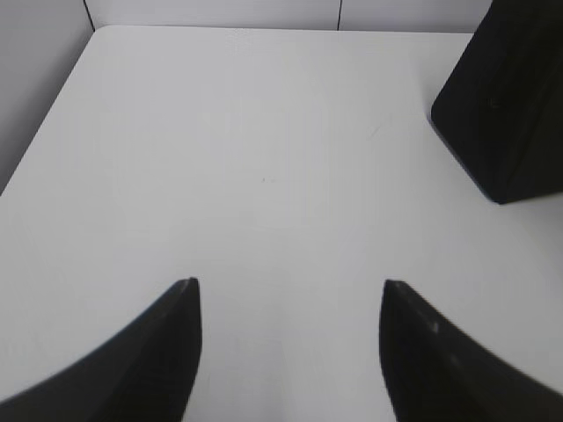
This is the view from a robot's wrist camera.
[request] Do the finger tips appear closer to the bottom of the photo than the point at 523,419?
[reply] no
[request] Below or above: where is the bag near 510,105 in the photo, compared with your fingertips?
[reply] above
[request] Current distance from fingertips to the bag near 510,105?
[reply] around 39.1 cm
